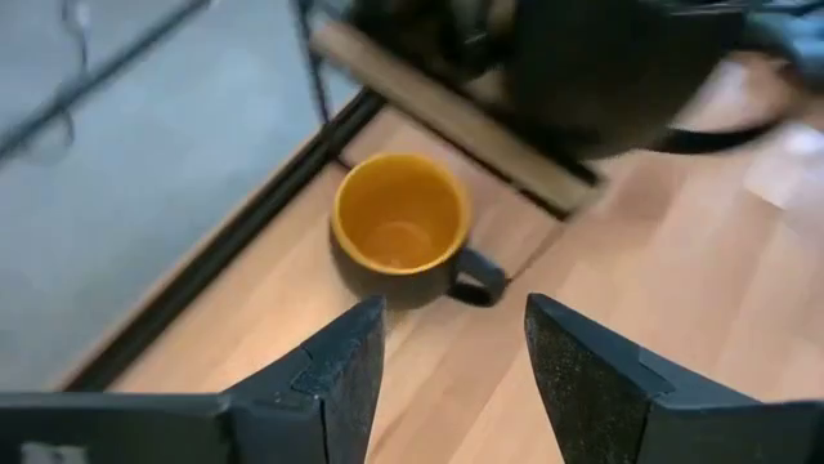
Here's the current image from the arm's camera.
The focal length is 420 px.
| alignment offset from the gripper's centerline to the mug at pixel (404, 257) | Left 2 cm / down 8 cm |
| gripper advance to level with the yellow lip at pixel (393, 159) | 19 cm |
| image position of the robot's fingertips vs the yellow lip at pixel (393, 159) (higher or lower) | Lower |
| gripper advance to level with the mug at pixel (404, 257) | 22 cm |
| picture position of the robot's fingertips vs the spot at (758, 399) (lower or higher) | Higher |
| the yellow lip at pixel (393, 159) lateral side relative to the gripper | Left |
